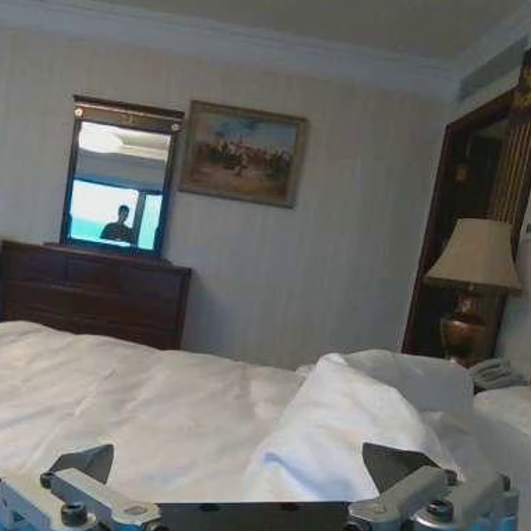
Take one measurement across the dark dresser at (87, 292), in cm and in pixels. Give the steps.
Actual size: about 113.0 cm
Edges: (3, 278), (185, 309)
Size in pixels = sqrt((185 - 3)^2 + (309 - 278)^2) = 185 px
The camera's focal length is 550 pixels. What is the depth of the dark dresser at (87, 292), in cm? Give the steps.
Distance = focal length * actual size / size in pixels = 550 * 113.0 / 185 = 335.9 cm
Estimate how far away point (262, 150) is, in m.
3.734
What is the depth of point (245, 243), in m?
3.812
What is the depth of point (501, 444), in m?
1.486
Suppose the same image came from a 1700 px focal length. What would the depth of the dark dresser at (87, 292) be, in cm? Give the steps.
Distance = focal length * actual size / size in pixels = 1700 * 113.0 / 185 = 1038.4 cm
